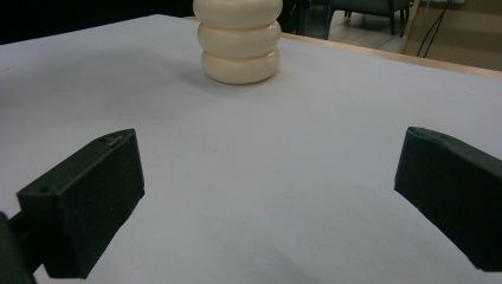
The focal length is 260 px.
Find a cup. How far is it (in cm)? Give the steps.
Location: (239, 38)
Edges: (199, 42), (277, 42)
Size in pixels = 277 - 199 = 78 px
Physical size ≈ 9.3 cm
Distance = focal length · physical size / size in pixels = 260 · 9.3 / 78 = 31.0 cm
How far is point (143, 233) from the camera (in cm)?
15.7
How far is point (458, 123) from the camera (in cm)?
23.8
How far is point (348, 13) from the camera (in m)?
3.648
